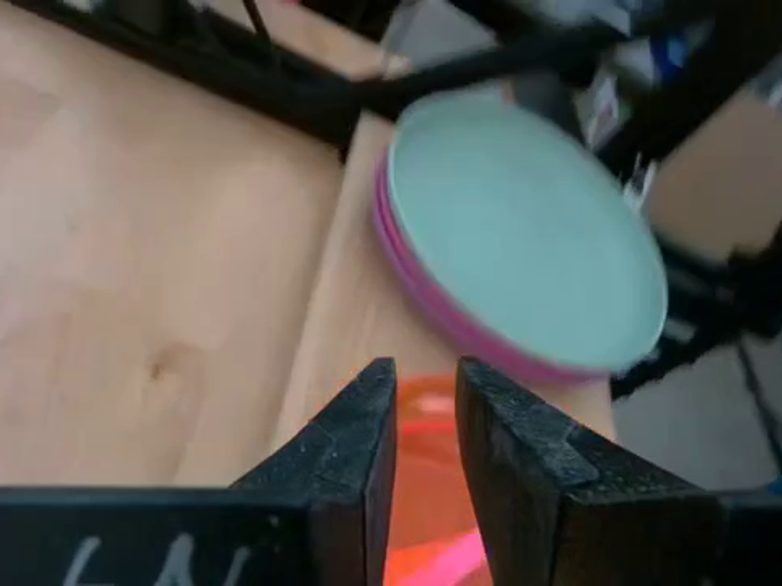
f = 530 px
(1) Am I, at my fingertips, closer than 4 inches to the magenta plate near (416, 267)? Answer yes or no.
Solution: No.
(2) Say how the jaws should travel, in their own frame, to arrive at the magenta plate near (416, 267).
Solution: Right 0.3 inches, then down 0.9 inches, then forward 6.4 inches.
